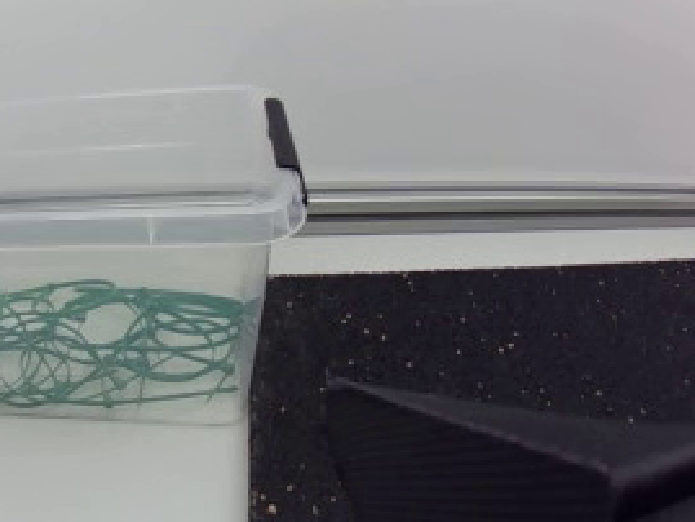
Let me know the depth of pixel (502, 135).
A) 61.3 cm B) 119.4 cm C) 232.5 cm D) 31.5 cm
A
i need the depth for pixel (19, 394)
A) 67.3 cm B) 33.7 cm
B
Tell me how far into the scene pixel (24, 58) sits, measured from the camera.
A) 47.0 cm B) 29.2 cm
A
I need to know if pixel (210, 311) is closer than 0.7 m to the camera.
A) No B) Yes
B
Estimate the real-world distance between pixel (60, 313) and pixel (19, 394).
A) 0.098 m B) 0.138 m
A
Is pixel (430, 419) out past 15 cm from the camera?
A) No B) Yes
A
